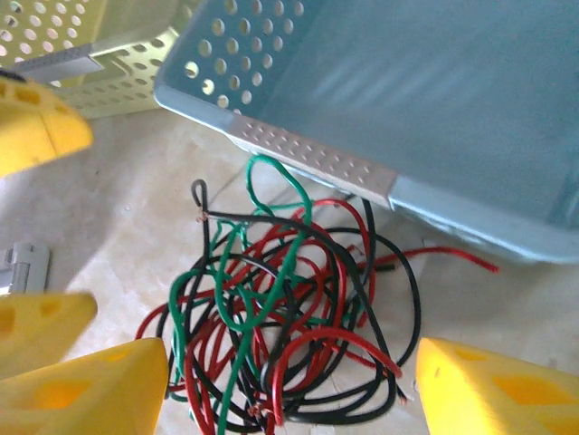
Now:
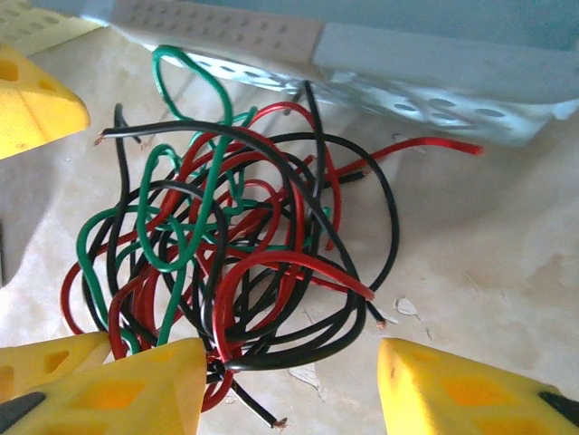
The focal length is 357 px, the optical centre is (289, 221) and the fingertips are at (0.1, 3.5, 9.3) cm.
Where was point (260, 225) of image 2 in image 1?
[302, 297]
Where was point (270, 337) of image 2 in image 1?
[301, 398]
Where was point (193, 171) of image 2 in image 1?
[263, 249]
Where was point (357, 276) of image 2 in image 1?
[388, 355]
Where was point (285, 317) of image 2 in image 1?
[319, 383]
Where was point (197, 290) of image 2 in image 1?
[259, 350]
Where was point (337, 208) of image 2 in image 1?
[371, 293]
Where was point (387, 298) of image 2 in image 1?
[407, 377]
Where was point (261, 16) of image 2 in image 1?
[352, 157]
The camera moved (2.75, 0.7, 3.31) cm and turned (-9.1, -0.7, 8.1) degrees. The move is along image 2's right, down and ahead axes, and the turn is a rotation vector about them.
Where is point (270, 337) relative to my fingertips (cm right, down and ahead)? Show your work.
Same point in image 1: (301, 398)
Lens distortion: small
With the camera's turn undone = (301, 398) rotated by (9.1, 0.7, -8.1) degrees = (324, 329)
Shift in x = 324 − 270 = 54 px
Pixels from centre = 324 − 289 = 35 px
Depth = (focal length × move right − pixels from centre × move ahead) / shift = (357 × 2.75 − 35 × 3.31) / 54 = (981.75 − 115.85) / 54 = 865.9 / 54 = 16.0 cm
Right of the camera = (x − centre x) × depth / focal length = (270 − 289) × 16.0 / 357 = -0.9 cm
Down from the camera = (y − centre y) × depth / focal length = (337 − 221) × 16.0 / 357 = 5.2 cm
From the fingertips = (right, down, depth) − fingertips = (-0.9, 5.2, 16.0) − (0.1, 3.5, 9.3) = (-1.0, 1.7, 6.7) cm
Would closing now pinch that exact spot? no
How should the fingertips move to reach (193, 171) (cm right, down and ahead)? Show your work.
Same point in image 1: (263, 249)
Lens distortion: small
With the camera's turn undone = (263, 249) rotated by (9.1, 0.7, -8.1) degrees = (268, 195)
Shift in x = 268 − 193 = 75 px
Pixels from centre = 268 − 289 = -21 px
Depth = (focal length × move right − pixels from centre × move ahead) / shift = (357 × 2.75 − (-21) × 3.31) / 75 = (981.75 − (-69.51)) / 75 = 1051.26 / 75 = 14.0 cm
Right of the camera = (x − centre x) × depth / focal length = (193 − 289) × 14.0 / 357 = -3.8 cm
Down from the camera = (y − centre y) × depth / focal length = (171 − 221) × 14.0 / 357 = -2.0 cm
From the fingertips = (right, down, depth) − fingertips = (-3.8, -2.0, 14.0) − (0.1, 3.5, 9.3) = (-3.9, -5.5, 4.7) cm
Would closing now pinch that exact spot? no
